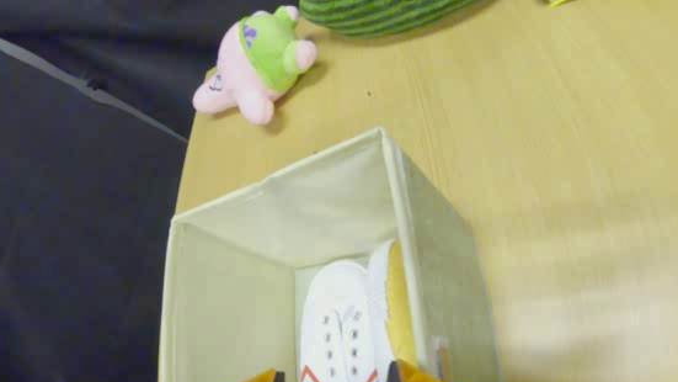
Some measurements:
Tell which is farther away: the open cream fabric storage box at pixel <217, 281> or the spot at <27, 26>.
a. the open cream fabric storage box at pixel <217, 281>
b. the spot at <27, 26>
b.
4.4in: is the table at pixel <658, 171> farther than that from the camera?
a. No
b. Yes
b.
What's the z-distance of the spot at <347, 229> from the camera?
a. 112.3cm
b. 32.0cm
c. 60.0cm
b.
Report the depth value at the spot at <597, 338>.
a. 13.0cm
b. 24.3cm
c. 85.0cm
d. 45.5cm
b.
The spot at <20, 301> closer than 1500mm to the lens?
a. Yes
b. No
a.
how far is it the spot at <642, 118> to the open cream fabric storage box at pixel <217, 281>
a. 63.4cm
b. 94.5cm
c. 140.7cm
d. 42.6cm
d.
